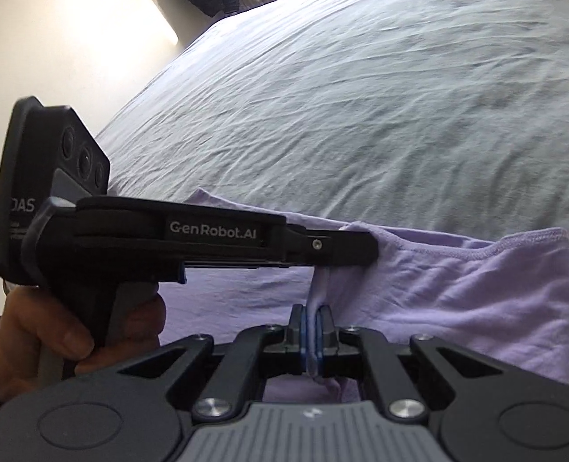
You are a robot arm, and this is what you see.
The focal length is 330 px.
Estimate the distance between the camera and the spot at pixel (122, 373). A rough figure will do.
Approx. 7 cm

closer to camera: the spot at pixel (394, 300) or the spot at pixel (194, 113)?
The spot at pixel (394, 300)

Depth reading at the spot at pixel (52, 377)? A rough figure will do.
Approx. 13 cm

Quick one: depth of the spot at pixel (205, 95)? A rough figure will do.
Approx. 68 cm

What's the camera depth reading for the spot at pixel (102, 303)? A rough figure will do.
Approx. 14 cm

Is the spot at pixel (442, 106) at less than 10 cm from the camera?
Nope

